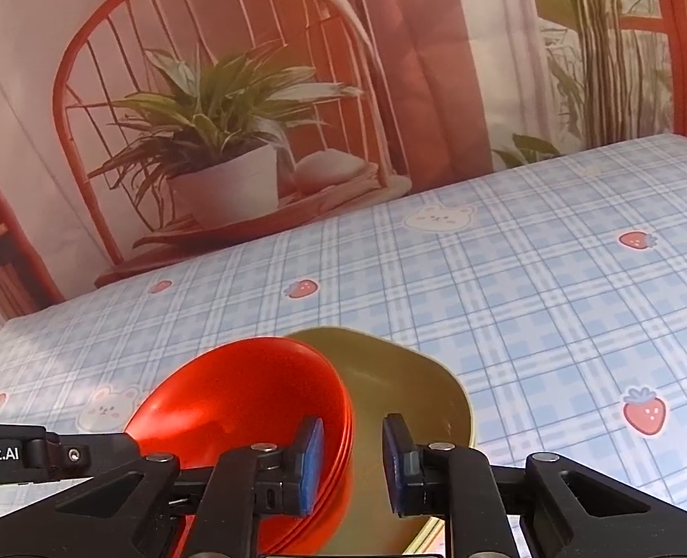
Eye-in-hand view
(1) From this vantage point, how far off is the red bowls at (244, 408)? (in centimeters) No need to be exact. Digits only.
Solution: 20
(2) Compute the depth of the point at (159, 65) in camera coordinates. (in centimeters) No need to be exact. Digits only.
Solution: 48
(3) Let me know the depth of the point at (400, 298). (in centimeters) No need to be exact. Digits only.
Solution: 34
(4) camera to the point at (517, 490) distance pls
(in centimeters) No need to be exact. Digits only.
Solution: 8
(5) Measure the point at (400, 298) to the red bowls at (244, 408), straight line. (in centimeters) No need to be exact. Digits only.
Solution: 17
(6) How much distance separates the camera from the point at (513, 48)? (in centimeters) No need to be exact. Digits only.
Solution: 50
